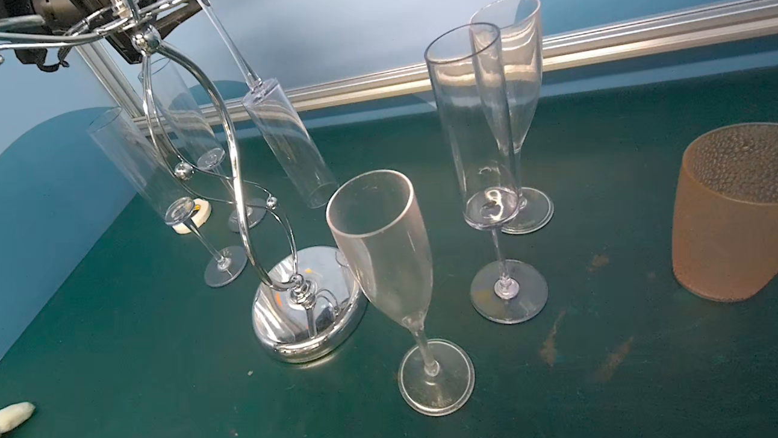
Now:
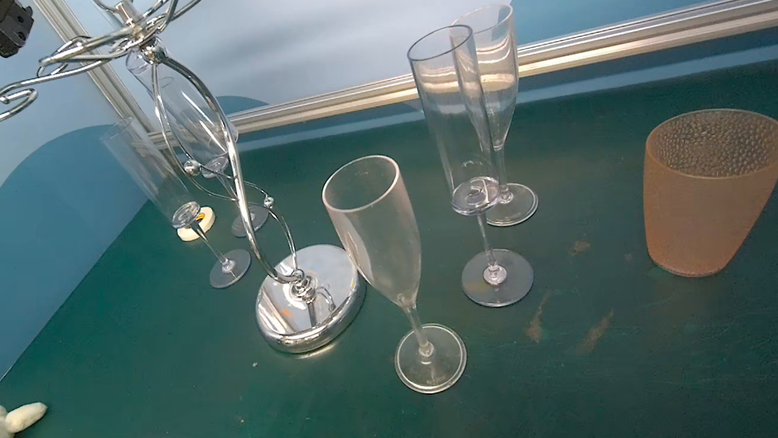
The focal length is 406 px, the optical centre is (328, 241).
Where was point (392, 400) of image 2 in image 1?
[395, 421]
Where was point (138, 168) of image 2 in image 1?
[125, 160]
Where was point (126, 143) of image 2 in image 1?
[113, 133]
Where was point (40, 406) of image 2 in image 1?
[28, 406]
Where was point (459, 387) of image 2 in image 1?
[466, 411]
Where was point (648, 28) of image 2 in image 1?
[679, 24]
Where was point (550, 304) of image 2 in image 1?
[565, 324]
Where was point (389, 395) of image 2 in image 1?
[391, 416]
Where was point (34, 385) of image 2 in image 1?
[21, 384]
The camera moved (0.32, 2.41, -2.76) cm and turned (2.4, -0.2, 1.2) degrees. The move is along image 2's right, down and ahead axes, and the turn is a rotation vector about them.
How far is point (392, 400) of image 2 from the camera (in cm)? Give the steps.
Match in image 1: (395, 421)
Lens distortion: small, but non-square pixels can throw off triangulation
Depth by eye ≈ 38.5 cm
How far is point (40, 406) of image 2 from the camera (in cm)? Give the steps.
Match in image 1: (28, 406)
Lens distortion: small, but non-square pixels can throw off triangulation
Depth by eye ≈ 56.3 cm
